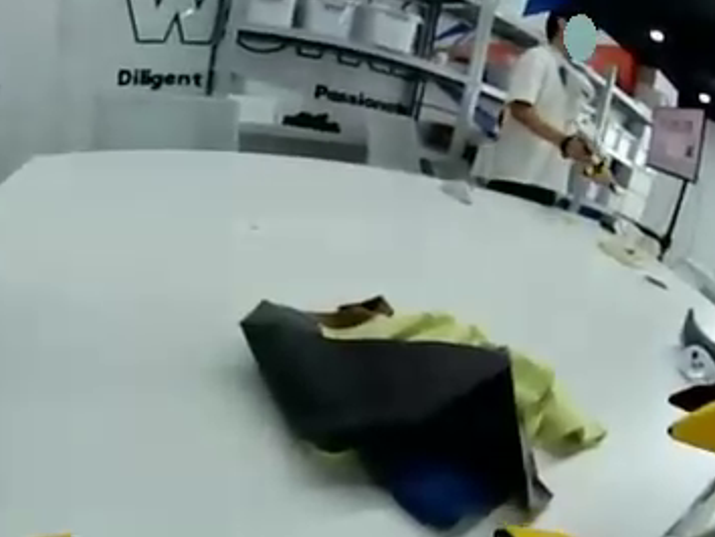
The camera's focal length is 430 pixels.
1. Estimate how far from the lens the surface at <61, 328> is.
(1) 22 centimetres
(2) 32 centimetres
(2) 32 centimetres
2. I need the actual distance from the surface at <598, 394> to the surface at <514, 340>, not the on-screen one.
(1) 13 centimetres
(2) 8 centimetres
(3) 3 centimetres
(4) 5 centimetres
(1) 13 centimetres
3. Guess how far the surface at <178, 445> is from the lens.
(1) 38 centimetres
(2) 25 centimetres
(3) 59 centimetres
(2) 25 centimetres
4. the surface at <598, 394> further than 58 centimetres from cam
(1) Yes
(2) No
(2) No
5. Guess how far the surface at <556, 110> is from the lens.
(1) 19 centimetres
(2) 39 centimetres
(3) 77 centimetres
(4) 154 centimetres
(4) 154 centimetres
